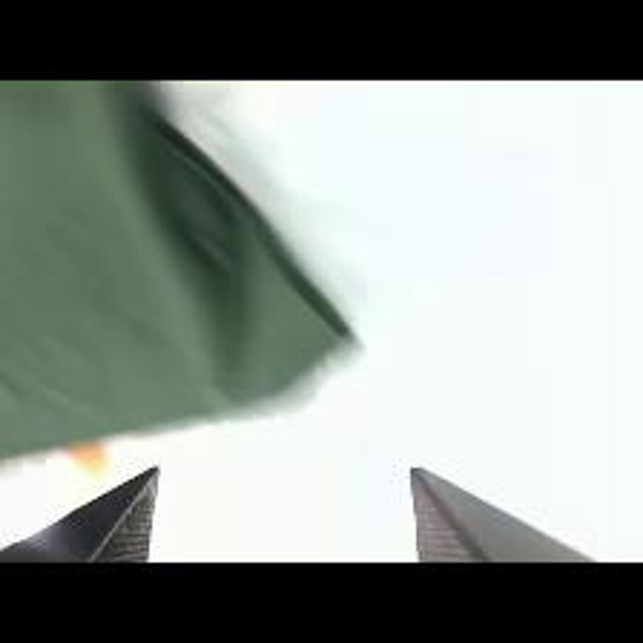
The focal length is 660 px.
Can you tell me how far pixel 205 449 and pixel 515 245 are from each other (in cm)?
19.4

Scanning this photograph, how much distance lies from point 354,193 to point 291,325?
0.061m

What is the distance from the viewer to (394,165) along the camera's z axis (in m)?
0.211

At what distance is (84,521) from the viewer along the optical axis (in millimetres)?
151

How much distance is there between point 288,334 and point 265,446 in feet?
0.236

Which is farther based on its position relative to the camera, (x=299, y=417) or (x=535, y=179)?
(x=299, y=417)

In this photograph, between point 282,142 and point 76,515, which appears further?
point 282,142

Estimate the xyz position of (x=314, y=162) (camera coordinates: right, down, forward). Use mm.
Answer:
(12, -67, 225)

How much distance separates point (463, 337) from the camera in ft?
0.735

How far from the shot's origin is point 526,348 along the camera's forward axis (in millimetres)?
215

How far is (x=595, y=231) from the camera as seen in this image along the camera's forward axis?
187 millimetres

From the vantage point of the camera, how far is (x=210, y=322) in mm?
269

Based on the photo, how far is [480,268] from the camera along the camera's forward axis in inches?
8.29

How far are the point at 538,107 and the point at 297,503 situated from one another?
204 mm

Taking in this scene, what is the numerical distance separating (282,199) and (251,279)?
3.5cm

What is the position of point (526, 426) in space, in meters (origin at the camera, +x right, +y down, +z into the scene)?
(0.086, 0.024, 0.229)

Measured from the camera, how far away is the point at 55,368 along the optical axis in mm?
333

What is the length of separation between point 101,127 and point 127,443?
188 millimetres

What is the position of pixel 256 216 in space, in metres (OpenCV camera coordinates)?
(-0.008, -0.053, 0.250)

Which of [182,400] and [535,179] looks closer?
[535,179]

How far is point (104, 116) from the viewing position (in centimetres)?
24.5
